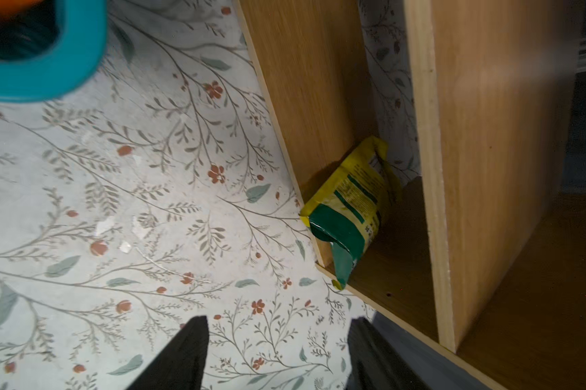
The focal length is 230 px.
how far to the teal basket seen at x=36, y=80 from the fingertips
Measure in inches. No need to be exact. Around 5 inches, I'd say.
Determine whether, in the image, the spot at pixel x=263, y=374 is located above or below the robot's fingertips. In the image, the spot at pixel x=263, y=374 is below the robot's fingertips.
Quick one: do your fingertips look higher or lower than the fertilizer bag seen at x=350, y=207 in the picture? The fingertips are lower in the picture.
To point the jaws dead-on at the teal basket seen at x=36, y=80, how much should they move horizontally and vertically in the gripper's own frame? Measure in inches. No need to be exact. Go 4 inches left and 3 inches up.
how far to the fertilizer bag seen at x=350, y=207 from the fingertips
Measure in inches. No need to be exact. Around 7 inches, I'd say.
